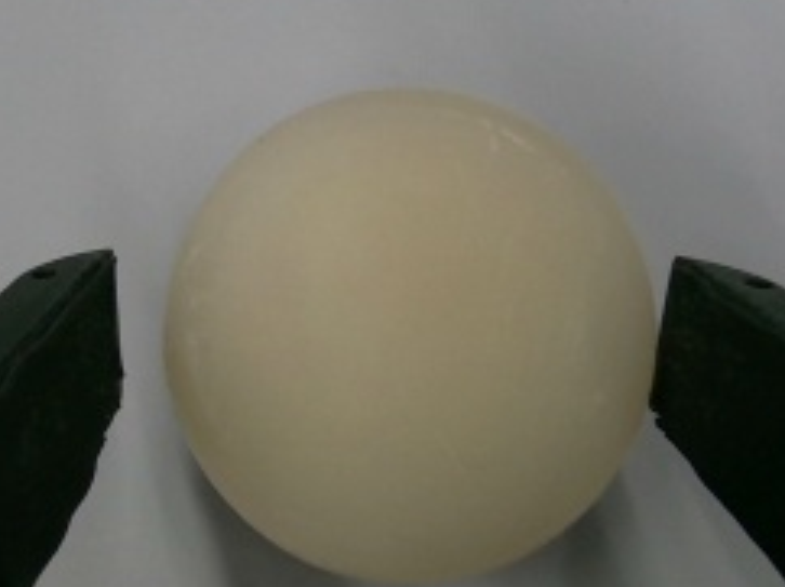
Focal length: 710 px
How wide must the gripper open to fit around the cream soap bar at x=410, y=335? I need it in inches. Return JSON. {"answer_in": 2.3}
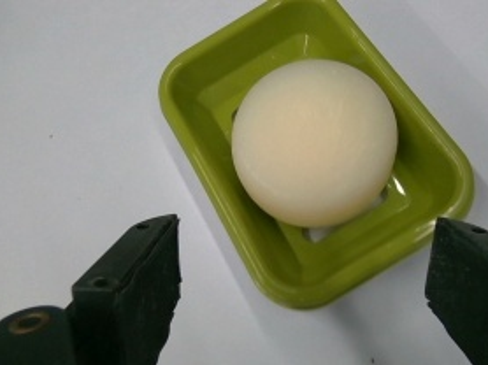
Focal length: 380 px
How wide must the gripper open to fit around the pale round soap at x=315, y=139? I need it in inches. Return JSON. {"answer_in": 2.5}
